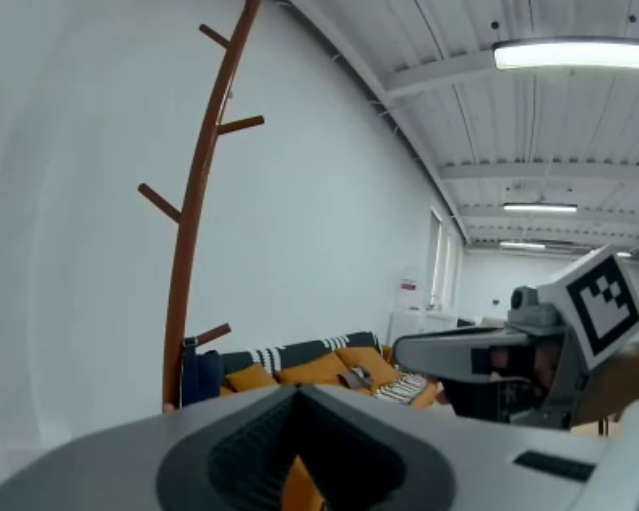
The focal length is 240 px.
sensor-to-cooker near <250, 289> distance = Cooker not found.
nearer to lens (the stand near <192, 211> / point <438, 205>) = The stand near <192, 211>.
